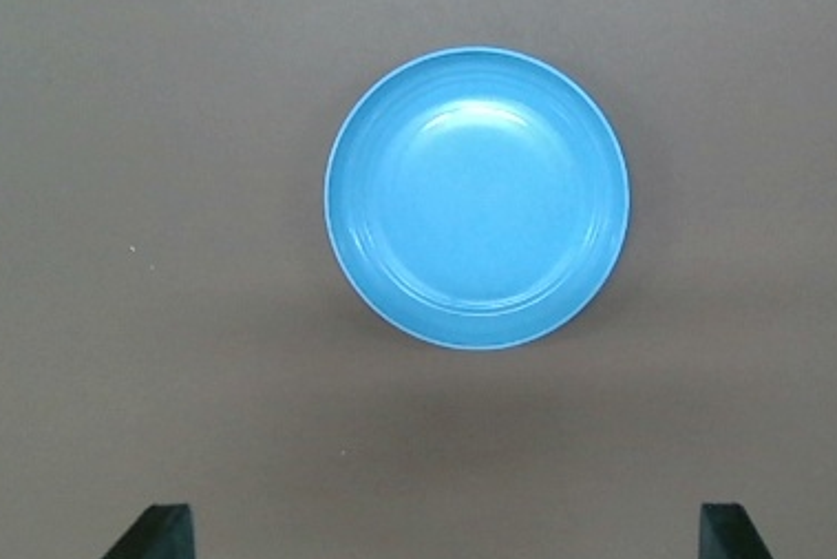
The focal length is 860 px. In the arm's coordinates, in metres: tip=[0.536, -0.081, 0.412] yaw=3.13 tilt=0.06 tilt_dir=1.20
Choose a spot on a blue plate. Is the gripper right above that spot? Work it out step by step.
Blue plate: pixel (475, 180)
Where the gripper would land: (501, 203)
Error right in the image ≈ -0.017 m
Error up in the image ≈ 0.016 m
Image right, in the arm's axes = (cos(yaw), sin(yaw)) = (cos(3.13), sin(3.13)) = (-1.000, 0.012)
Image up, in the arm's axes = (-sin(yaw), cos(yaw)) = (-0.012, -1.000)
Move = error right × image right + error up × image up = -0.017 × (-1.000, 0.012) + 0.016 × (-0.012, -1.000) = (0.017, -0.016) m
Target = tip + move = (0.536, -0.081) + (0.017, -0.016) = (0.553, -0.097) m
Length of the move = √(0.017² + (-0.016)²) = 0.023 m
Lined up (within 0.02 m)? 0.023 ≥ 0.02, so no
